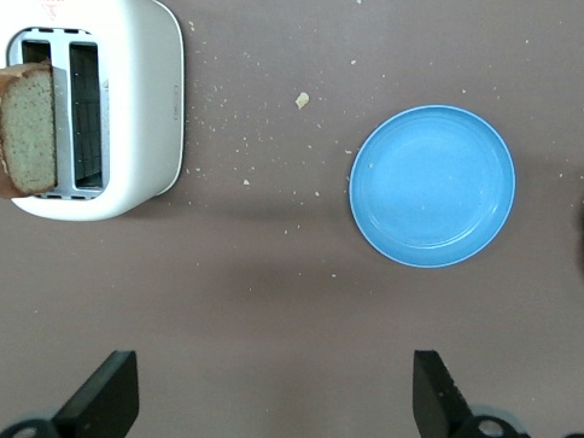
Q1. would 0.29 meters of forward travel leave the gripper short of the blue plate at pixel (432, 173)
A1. Yes

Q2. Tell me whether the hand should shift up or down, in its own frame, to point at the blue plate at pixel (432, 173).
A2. Up

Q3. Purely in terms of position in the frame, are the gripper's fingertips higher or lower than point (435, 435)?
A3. Higher

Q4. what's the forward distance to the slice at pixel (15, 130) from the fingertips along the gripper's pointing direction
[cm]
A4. 20.0 centimeters

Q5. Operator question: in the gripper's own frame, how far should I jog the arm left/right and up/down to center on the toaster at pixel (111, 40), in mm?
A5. 156 millimeters to the left, 163 millimeters up

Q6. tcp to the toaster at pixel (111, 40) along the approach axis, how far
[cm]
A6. 24.7 centimeters

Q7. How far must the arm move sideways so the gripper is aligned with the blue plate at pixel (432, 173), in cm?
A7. 16.4 centimeters to the right

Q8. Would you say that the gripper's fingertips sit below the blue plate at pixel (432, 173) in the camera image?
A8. Yes

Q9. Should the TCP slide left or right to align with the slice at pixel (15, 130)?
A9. Left

